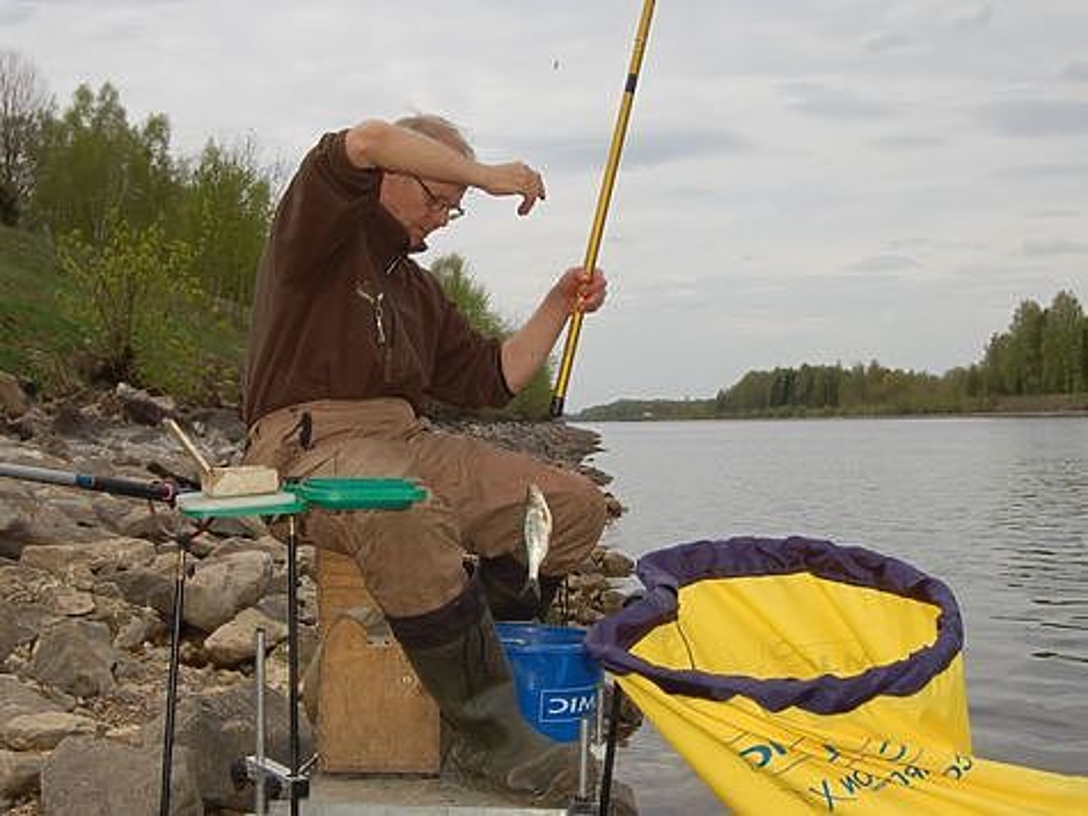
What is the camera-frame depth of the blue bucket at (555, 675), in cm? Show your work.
Opposite edges: (534, 621), (571, 742)
True span across the line of sight: about 34.7 cm
Span in the image = sqrt((571 - 534)^2 + (742 - 621)^2) = 127 px
Focal length: about 1460 px
Depth = focal length * true span / span in the image = 1460 * 34.7 / 127 = 398.9 cm
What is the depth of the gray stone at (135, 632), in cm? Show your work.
Opposite edges: (116, 648), (154, 613)
True span across the line of sight: about 24.3 cm
Span in the image = sqrt((154 - 116)^2 + (648 - 613)^2) = 52 px
Depth = focal length * true span / span in the image = 1460 * 24.3 / 52 = 682.3 cm
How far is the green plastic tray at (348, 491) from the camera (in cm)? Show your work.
Opposite edges: (288, 491), (427, 492)
True span across the line of sight: about 30.5 cm
Span in the image = sqrt((427 - 288)^2 + (492 - 491)^2) = 139 px
Depth = focal length * true span / span in the image = 1460 * 30.5 / 139 = 320.4 cm
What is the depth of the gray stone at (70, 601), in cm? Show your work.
Opposite edges: (44, 602), (95, 602)
True span across the line of sight: about 24.1 cm
Span in the image = 95 - 44 = 51 px
Depth = focal length * true span / span in the image = 1460 * 24.1 / 51 = 689.9 cm
